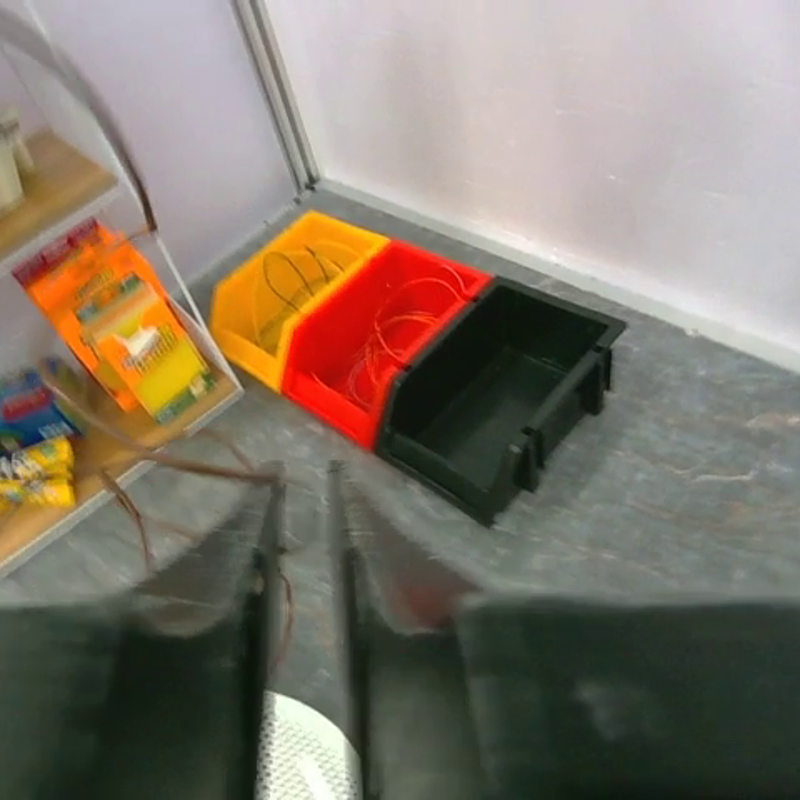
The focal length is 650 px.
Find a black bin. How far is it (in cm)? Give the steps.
Pixel: (477, 415)
Endpoints: (425, 484), (571, 304)
Size in pixels = sqrt((571 - 425)^2 + (484 - 304)^2) = 232 px
Physical size ≈ 18.3 cm
Depth = focal length * physical size / size in pixels = 650 * 18.3 / 232 = 51.3 cm
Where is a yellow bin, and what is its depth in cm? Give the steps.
Pixel: (259, 304)
Endpoints: (231, 361), (336, 218)
Size in pixels = sqrt((336 - 231)^2 + (361 - 218)^2) = 177 px
Physical size ≈ 18.5 cm
Depth = focal length * physical size / size in pixels = 650 * 18.5 / 177 = 67.9 cm
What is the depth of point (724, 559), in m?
0.434
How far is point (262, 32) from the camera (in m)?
0.787
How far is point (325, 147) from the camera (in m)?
0.875
